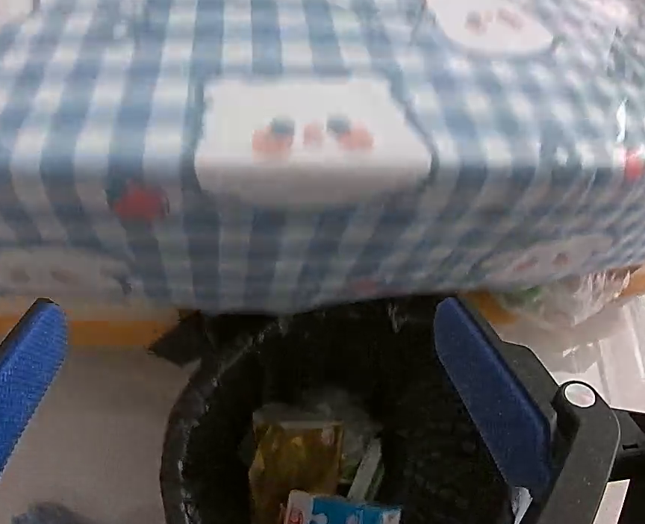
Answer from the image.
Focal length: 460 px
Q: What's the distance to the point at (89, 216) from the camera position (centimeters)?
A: 18.4 centimeters.
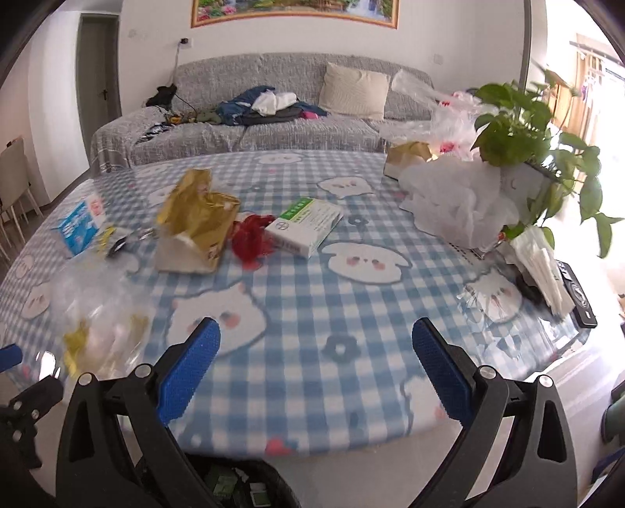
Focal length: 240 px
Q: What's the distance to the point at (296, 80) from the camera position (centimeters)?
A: 127.7 centimeters.
